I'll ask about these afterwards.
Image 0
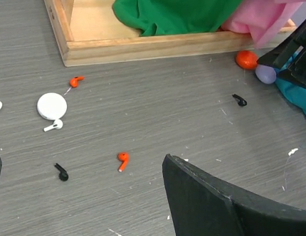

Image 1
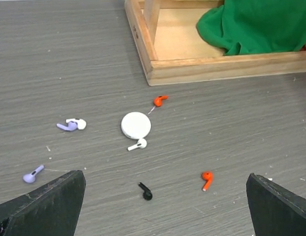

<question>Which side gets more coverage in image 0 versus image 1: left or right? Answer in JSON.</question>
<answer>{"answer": "right"}</answer>
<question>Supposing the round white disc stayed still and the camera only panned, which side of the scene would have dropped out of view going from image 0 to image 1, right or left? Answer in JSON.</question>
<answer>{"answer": "right"}</answer>
